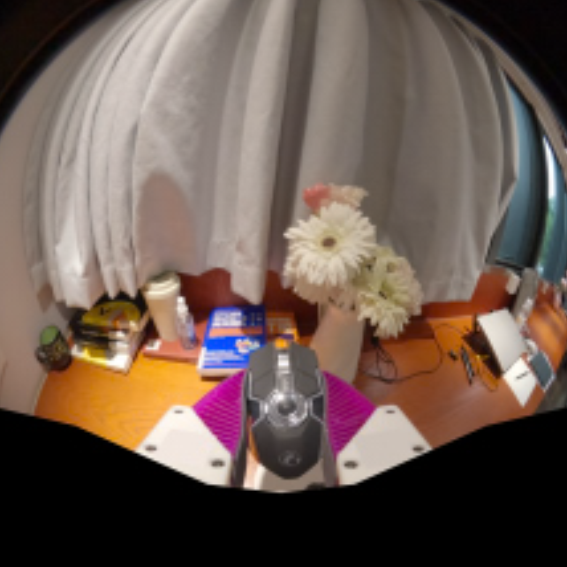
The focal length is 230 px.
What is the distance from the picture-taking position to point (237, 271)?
409mm

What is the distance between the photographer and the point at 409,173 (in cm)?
42.4

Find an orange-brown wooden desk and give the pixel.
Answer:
(144, 390)

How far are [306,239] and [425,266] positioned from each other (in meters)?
0.317

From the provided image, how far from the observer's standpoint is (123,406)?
344mm

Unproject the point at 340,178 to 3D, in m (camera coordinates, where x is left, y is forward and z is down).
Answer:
(-0.102, 0.375, -0.186)

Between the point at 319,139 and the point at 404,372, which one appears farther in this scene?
the point at 404,372

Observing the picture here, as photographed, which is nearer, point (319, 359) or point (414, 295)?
point (414, 295)

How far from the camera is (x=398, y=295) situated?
308mm

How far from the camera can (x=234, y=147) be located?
0.406 metres

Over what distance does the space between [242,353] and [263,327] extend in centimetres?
9.4

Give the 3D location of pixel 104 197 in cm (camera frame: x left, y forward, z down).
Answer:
(30.3, 28.1, -14.6)

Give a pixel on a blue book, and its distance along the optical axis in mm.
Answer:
[234,329], 535 mm

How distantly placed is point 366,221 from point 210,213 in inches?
13.14

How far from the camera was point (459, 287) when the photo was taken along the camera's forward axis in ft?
1.638

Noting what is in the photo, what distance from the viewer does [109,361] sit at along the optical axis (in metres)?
0.409

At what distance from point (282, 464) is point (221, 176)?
1.611 feet

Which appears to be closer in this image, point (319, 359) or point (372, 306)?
point (372, 306)

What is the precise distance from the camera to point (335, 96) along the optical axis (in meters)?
0.293
